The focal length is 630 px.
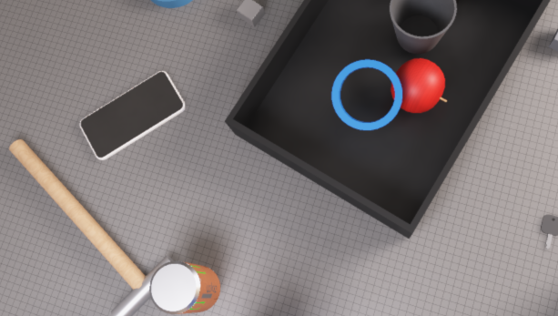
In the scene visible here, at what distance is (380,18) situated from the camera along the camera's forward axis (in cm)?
96.8

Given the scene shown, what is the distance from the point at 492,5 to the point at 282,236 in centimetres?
47.0

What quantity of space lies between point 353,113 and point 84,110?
42.4cm

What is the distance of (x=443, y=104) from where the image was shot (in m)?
0.93

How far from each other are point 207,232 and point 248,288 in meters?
0.10

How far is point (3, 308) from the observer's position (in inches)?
37.54

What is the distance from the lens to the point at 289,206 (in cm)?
92.8

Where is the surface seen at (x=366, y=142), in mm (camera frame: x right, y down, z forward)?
(129, -23, 929)

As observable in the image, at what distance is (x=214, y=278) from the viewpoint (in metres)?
0.89

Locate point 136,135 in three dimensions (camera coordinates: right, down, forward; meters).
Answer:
(-0.219, -0.035, 0.976)

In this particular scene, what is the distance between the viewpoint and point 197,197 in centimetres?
95.0

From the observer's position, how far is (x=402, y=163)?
91.5 cm

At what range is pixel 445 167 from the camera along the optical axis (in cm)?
83.4

